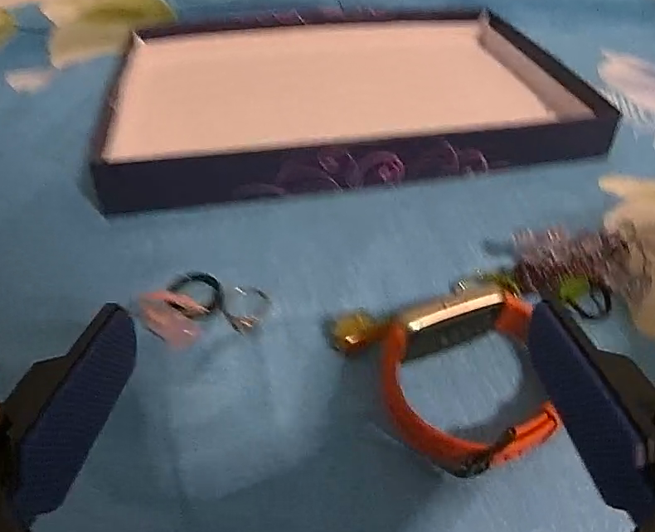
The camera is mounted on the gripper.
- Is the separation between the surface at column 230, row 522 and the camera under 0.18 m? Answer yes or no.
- yes
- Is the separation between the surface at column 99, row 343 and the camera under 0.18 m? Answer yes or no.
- yes
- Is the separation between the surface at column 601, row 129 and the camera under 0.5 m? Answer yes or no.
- yes
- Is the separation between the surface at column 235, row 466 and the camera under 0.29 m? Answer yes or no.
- yes
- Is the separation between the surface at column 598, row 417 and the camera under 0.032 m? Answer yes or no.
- no
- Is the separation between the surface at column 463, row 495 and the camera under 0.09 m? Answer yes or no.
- no
